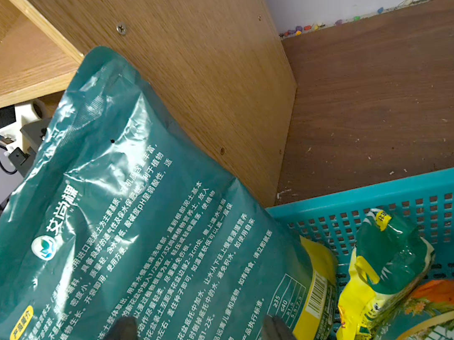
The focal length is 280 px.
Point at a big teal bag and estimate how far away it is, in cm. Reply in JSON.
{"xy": [133, 230], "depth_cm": 19.8}
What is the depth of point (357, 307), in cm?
24.4
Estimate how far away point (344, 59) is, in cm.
48.5
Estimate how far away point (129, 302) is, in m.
0.208
